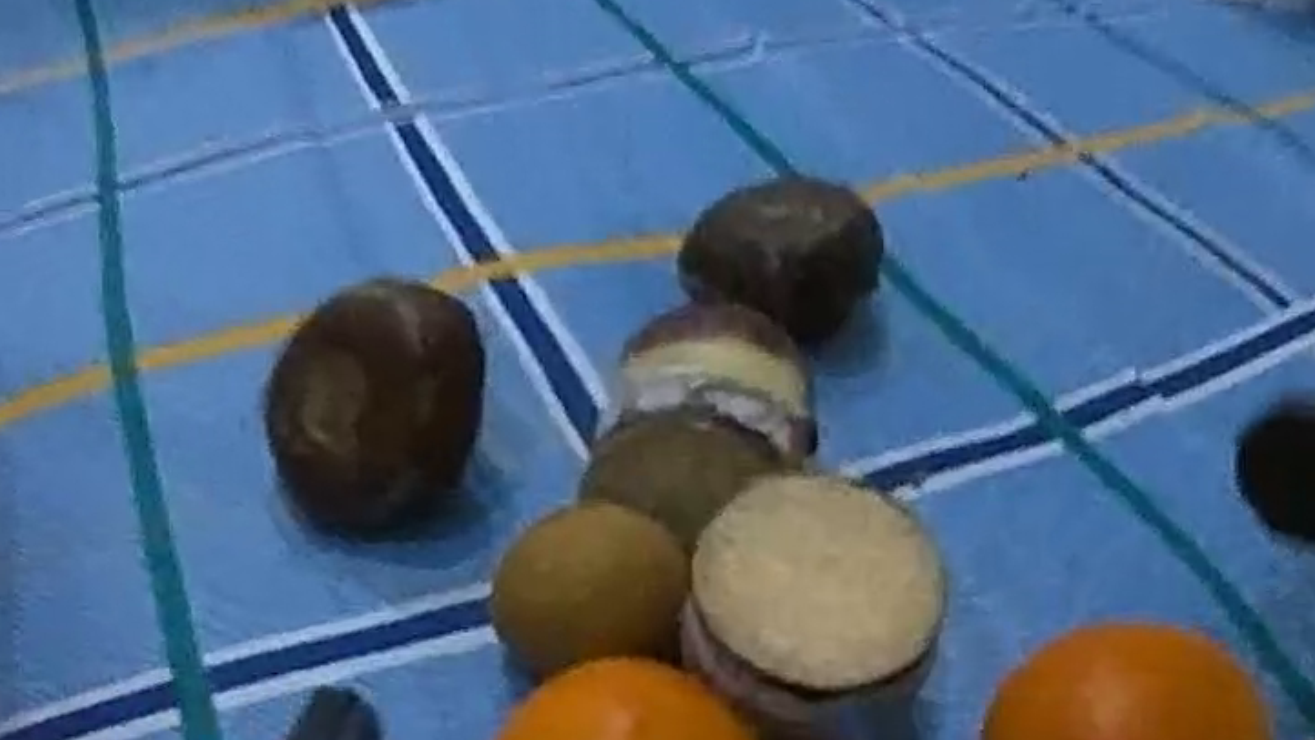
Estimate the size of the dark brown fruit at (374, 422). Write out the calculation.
Physical size ≈ 4.0 cm
Opposite edges: (374, 281), (374, 533)
Size in the image = 533 − 281 = 252 px
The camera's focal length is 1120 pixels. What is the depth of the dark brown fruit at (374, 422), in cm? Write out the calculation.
Depth = focal length × physical size / size in the image = 1120 × 4.0 / 252 = 17.8 cm
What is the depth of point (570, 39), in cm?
31.0
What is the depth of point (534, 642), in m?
0.15
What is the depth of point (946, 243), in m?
0.24
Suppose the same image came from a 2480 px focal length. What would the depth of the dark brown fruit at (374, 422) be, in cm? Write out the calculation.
Depth = focal length × physical size / size in the image = 2480 × 4.0 / 252 = 39.4 cm
